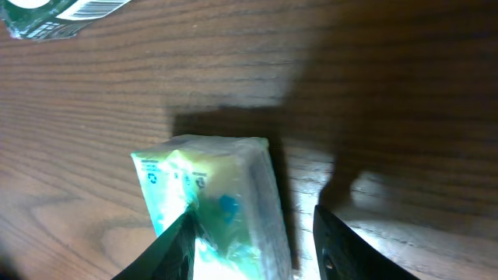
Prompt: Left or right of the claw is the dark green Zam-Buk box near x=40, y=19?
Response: left

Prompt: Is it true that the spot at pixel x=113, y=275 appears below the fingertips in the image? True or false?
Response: true

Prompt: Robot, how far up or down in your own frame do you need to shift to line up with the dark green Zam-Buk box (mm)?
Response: 73mm up

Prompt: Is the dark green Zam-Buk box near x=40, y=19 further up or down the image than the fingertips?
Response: up

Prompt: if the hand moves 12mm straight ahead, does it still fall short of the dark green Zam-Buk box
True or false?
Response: true

